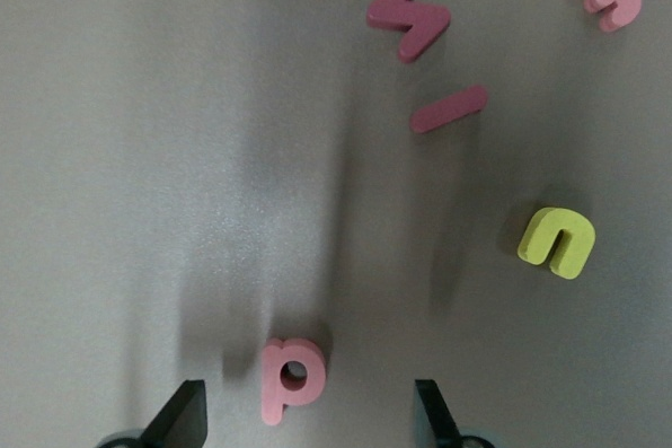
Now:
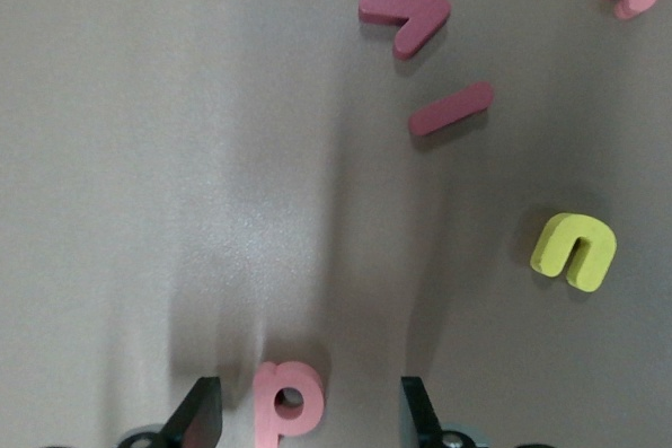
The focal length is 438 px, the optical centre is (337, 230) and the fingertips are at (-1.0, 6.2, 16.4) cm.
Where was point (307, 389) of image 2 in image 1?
[311, 363]
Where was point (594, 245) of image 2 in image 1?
[575, 237]
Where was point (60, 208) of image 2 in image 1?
[85, 191]
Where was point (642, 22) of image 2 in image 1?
[623, 34]
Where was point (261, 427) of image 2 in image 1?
[267, 397]
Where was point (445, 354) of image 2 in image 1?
[439, 336]
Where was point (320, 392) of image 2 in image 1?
[323, 366]
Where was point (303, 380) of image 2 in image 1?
[307, 355]
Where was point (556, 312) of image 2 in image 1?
[540, 297]
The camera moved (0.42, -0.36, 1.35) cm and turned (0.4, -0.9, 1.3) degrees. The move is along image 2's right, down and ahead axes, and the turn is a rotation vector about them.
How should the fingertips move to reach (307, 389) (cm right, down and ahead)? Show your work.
Match in image 1: (311, 363)
Lens distortion: small
Without the rotation = (311, 363) rotated by (-0.4, 0.9, -1.3) degrees = (321, 367)
Disparity in y = 367 - 389 = -22 px
Pixels from centre = 367 - 230 = 137 px
Depth = (focal length × move down - pixels from centre × move ahead) / disparity = (438 × (-0.36) - 137 × 1.35) / (-22) = (-157.68 - 184.95) / (-22) = -342.63 / (-22) = 15.6 cm
Right of the camera = (x - centre x) × depth / focal length = (307 - 337) × 15.6 / 438 = -1.1 cm
Down from the camera = (y - centre y) × depth / focal length = (389 - 230) × 15.6 / 438 = 5.7 cm
Offset = (right, down, depth) - fingertips = (-1.1, 5.7, 15.6) - (-1.0, 6.2, 16.4) = (-0.1, -0.5, -0.8) cm
Between the fingers? yes
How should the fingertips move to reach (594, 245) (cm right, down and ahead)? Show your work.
Match in image 1: (575, 237)
Lens distortion: small
Without the rotation = (575, 237) rotated by (-0.4, 0.9, -1.3) degrees = (584, 235)
Disparity in x = 584 - 594 = -10 px
Pixels from centre = 584 - 337 = 247 px
Depth = (focal length × move right - pixels from centre × move ahead) / disparity = (438 × 0.42 - 247 × 1.35) / (-10) = (183.96 - 333.45) / (-10) = -149.49 / (-10) = 14.9 cm
Right of the camera = (x - centre x) × depth / focal length = (594 - 337) × 14.9 / 438 = 8.7 cm
Down from the camera = (y - centre y) × depth / focal length = (245 - 230) × 14.9 / 438 = 0.5 cm
Offset = (right, down, depth) - fingertips = (8.7, 0.5, 14.9) - (-1.0, 6.2, 16.4) = (9.7, -5.7, -1.5) cm
Between the fingers? no
